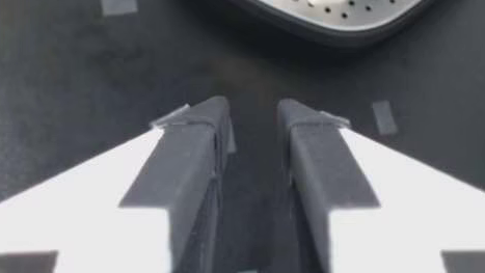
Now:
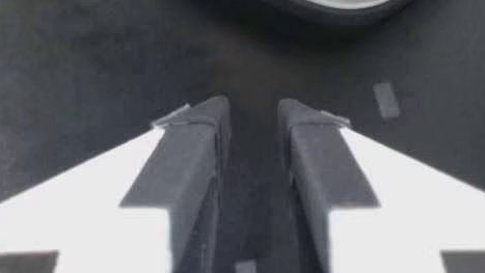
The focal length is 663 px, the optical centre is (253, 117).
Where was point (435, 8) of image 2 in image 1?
[432, 31]
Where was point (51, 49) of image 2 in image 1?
[66, 66]
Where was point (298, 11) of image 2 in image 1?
[301, 33]
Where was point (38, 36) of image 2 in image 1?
[54, 54]
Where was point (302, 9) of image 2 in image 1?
[305, 31]
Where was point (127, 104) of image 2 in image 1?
[137, 119]
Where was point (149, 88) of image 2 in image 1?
[158, 104]
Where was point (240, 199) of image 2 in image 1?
[244, 211]
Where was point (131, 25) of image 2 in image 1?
[142, 44]
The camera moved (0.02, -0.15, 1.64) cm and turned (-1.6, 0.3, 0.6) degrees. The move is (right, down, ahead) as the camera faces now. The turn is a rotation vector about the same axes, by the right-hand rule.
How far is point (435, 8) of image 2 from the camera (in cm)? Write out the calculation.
In image 1: (432, 31)
Lens distortion: small
Corrected for the turn = (432, 31) rotated by (1.6, -0.3, -0.6) degrees = (428, 10)
Parallax in x = 428 − 435 = -7 px, too small to triangulate
Depth by eye ≈ 36.8 cm
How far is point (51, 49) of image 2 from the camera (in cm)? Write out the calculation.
In image 1: (66, 66)
Lens distortion: small
Corrected for the turn = (66, 66) rotated by (1.6, -0.3, -0.6) degrees = (61, 49)
Parallax in x = 61 − 51 = 10 px
Pixels from centre = 61 − 253 = -192 px
Depth = (focal length × move right − pixels from centre × move ahead) ÷ parallax = (663 × 0.02 − (-192) × 1.64) ÷ 10 = (13.26 − (-314.88)) ÷ 10 = 328.14 ÷ 10 = 32.8 cm
